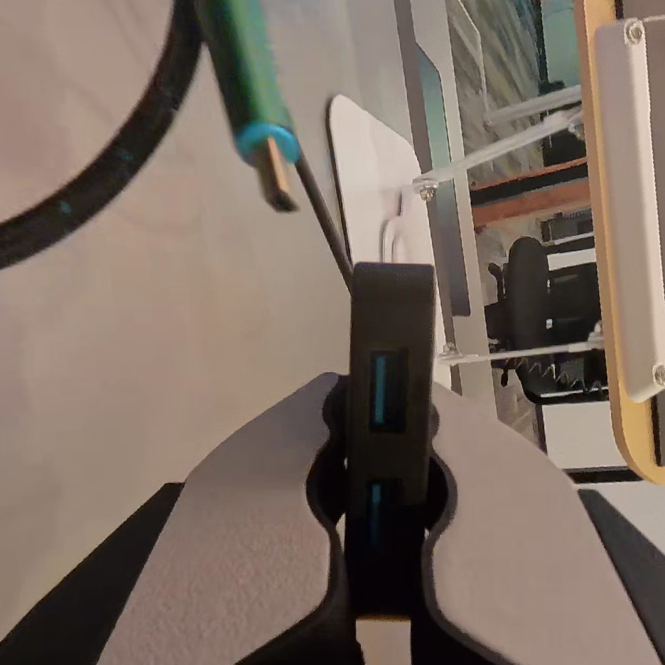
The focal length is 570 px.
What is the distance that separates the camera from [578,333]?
6.935ft

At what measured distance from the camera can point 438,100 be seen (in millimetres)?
638

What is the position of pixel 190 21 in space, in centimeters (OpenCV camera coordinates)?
(-2.5, -5.4, 11.8)

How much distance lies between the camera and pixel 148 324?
0.228 meters

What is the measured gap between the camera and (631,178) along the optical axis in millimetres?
330

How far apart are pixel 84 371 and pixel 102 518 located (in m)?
0.049

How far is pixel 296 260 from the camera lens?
33.0 centimetres

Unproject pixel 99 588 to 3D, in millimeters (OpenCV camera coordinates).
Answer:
(-30, 34, 73)

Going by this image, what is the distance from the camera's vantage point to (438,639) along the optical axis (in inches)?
2.51

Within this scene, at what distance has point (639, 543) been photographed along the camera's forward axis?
0.247 feet

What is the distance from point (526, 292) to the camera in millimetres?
1877

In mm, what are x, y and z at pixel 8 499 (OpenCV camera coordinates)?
(-92, 50, 167)

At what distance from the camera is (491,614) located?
0.214 feet
